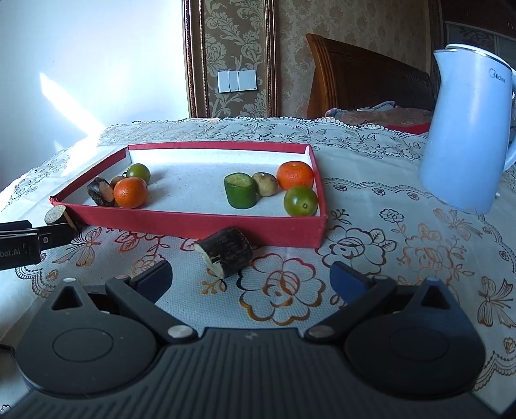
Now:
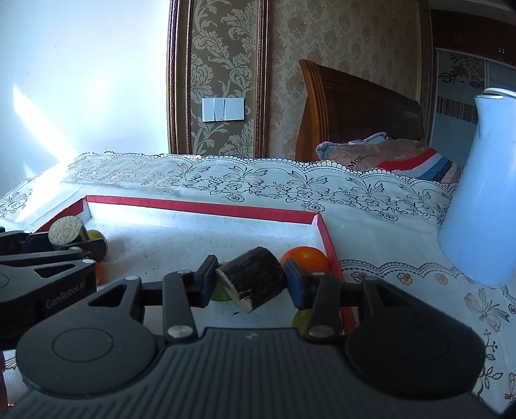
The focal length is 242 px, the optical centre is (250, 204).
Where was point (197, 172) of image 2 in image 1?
[217, 129]
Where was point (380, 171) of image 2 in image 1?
[374, 126]
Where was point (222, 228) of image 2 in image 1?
[236, 159]
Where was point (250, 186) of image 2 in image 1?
[260, 136]
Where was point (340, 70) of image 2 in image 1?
[346, 42]
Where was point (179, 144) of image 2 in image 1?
[199, 112]
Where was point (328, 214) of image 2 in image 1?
[321, 151]
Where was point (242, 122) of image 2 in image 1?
[255, 92]
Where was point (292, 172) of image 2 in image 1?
[296, 127]
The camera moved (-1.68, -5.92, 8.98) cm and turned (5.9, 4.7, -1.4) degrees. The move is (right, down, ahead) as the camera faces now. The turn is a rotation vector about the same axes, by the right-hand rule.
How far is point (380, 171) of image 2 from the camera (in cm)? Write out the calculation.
Match in image 1: (374, 126)
Lens distortion: too large to triangulate
Depth ≈ 47.6 cm
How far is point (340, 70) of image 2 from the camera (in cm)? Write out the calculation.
Match in image 1: (346, 42)
Lens distortion: too large to triangulate
Depth ≈ 117.6 cm
